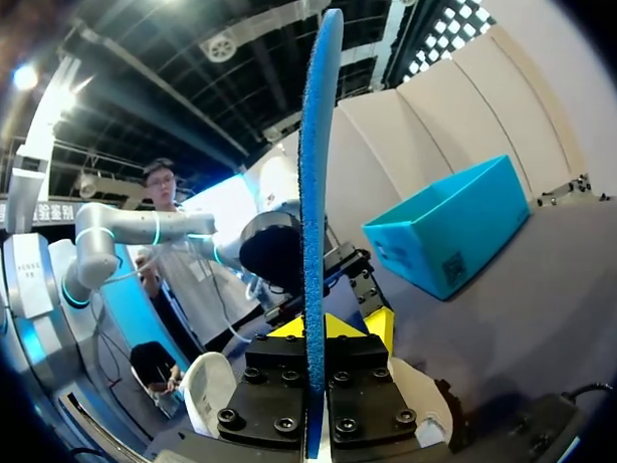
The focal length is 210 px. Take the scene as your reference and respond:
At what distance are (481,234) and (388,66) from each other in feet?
22.009

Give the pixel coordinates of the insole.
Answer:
(314,191)

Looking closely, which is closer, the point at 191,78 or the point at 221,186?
the point at 221,186

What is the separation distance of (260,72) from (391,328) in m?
5.318

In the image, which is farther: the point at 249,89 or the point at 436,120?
the point at 249,89

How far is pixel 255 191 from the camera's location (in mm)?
2033

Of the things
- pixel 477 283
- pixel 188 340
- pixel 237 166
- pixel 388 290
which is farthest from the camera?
pixel 237 166

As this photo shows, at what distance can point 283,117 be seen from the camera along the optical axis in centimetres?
573.6

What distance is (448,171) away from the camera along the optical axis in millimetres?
1753

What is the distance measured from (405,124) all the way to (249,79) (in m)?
3.979

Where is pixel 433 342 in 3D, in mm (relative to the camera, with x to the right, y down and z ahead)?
(159, 143, 209)

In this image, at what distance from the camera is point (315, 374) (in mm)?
65

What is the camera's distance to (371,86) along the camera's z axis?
16.727ft

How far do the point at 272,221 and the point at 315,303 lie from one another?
0.436 ft

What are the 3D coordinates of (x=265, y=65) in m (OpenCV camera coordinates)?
(-1.002, -3.717, 3.607)

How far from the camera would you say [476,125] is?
141.2 cm

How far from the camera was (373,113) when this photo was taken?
168.8 centimetres

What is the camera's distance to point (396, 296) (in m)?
0.397
